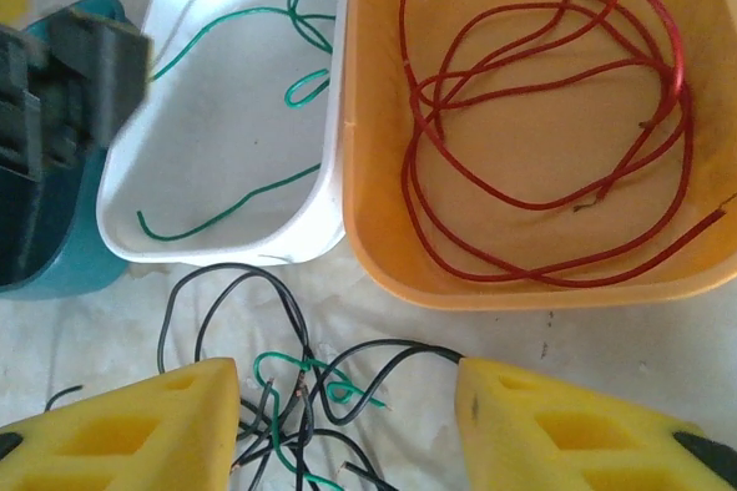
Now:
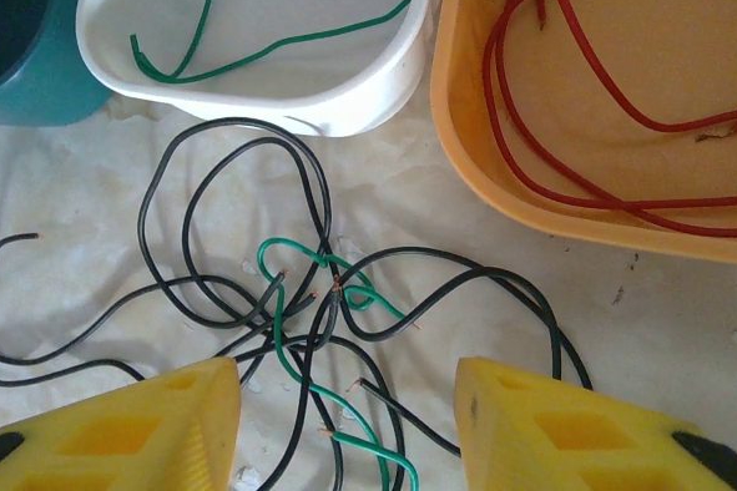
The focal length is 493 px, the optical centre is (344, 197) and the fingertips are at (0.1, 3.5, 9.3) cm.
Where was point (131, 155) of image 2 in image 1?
[151, 305]
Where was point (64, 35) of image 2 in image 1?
[90, 223]
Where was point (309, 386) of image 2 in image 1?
[306, 475]
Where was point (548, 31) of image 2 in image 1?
[446, 148]
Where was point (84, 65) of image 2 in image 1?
[104, 245]
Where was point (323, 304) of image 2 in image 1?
[309, 400]
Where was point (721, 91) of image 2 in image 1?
[583, 169]
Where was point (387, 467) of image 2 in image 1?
out of view
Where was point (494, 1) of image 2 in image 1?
[404, 132]
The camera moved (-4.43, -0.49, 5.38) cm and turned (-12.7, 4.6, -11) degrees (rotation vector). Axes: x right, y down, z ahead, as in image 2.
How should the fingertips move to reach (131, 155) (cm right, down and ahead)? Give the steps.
Same point in image 1: (151, 305)
Lens distortion: small
Without the rotation = (151, 305) rotated by (12.7, -4.6, 11) degrees = (100, 153)
Shift in x = 100 - 131 = -31 px
Pixels from centre = 100 - 344 = -244 px
Depth = (focal length * move right - pixels from centre * move ahead) / shift = (493 * (-4.43) - (-244) * 5.38) / (-31) = (-2183.99 - (-1312.72)) / (-31) = -871.27 / (-31) = 28.1 cm
Right of the camera = (x - centre x) * depth / focal length = (131 - 344) * 28.1 / 493 = -12.1 cm
Down from the camera = (y - centre y) * depth / focal length = (155 - 197) * 28.1 / 493 = -2.4 cm
From the fingertips = (right, down, depth) - fingertips = (-12.1, -2.4, 28.1) - (0.1, 3.5, 9.3) = (-12.2, -5.9, 18.8) cm
Is that point where the fingertips would close? no
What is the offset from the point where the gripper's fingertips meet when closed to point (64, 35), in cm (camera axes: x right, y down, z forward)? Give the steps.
Same point in image 1: (90, 223)
Lens distortion: small
Without the rotation = (90, 223) rotated by (12.7, -4.6, 11) degrees = (41, 55)
Shift in x = 41 - 64 = -23 px
Pixels from centre = 41 - 344 = -303 px
Depth = (focal length * move right - pixels from centre * move ahead) / shift = (493 * (-4.43) - (-303) * 5.38) / (-23) = (-2183.99 - (-1630.14)) / (-23) = -553.85 / (-23) = 24.1 cm
Right of the camera ≈ -13.9 cm
Down from the camera ≈ -8.1 cm
From the fingertips = (right, down, depth) - fingertips = (-13.9, -8.1, 24.1) - (0.1, 3.5, 9.3) = (-14.0, -11.6, 14.8) cm
Is that point where the fingertips would close? no
